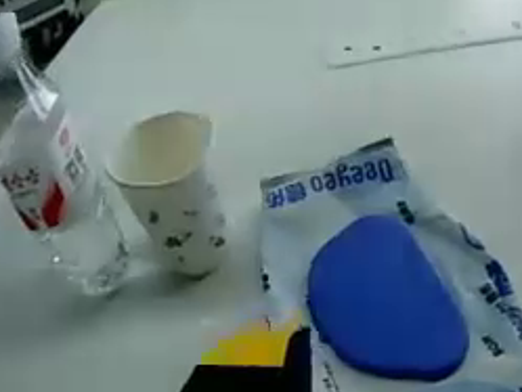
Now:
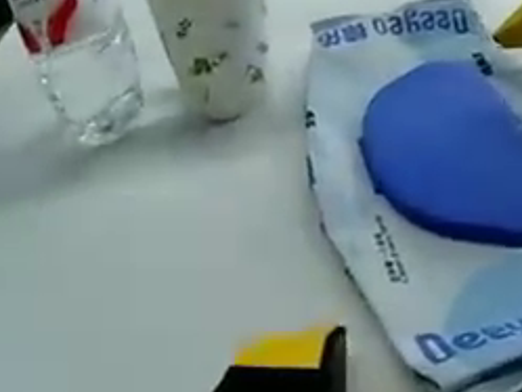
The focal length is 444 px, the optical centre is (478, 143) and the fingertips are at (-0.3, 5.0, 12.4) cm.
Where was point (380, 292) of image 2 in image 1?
out of view
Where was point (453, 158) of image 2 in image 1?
[380, 310]
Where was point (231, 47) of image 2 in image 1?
[194, 228]
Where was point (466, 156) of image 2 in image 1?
[390, 308]
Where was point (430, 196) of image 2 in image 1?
[364, 344]
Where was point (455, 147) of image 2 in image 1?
[382, 301]
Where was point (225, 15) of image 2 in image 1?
[185, 206]
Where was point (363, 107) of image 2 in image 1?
[307, 267]
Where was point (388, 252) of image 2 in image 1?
out of view
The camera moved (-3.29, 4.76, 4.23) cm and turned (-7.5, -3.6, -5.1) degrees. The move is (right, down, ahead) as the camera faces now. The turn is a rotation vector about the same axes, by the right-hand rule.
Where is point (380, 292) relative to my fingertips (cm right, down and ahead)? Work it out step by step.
In image 1: out of view, so can't triangulate
Depth ~ 13.7 cm
Right of the camera ~ -3.2 cm
Down from the camera ~ 4.9 cm
Offset = (right, down, depth) - fingertips = (-3.2, 4.9, 13.7) - (-0.3, 5.0, 12.4) = (-2.9, -0.1, 1.3) cm
Would the fingertips close on that exact spot? maybe
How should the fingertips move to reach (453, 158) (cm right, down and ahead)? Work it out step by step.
In image 1: (380, 310)
Lens distortion: too large to triangulate
Depth ~ 18.5 cm
Right of the camera = (x - centre x) * depth / focal length = (453 - 478) * 18.5 / 444 = -1.0 cm
Down from the camera = (y - centre y) * depth / focal length = (158 - 143) * 18.5 / 444 = 0.6 cm
Offset = (right, down, depth) - fingertips = (-1.0, 0.6, 18.5) - (-0.3, 5.0, 12.4) = (-0.7, -4.4, 6.1) cm
Would the fingertips close on that exact spot? no
